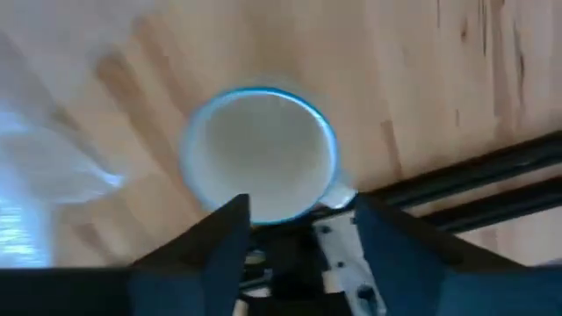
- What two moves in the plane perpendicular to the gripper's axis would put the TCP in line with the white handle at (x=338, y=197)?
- Right 4.5 centimeters; down 7.4 centimeters.
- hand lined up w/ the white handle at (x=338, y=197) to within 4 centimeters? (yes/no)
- No.
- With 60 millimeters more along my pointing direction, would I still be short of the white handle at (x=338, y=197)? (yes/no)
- Yes.
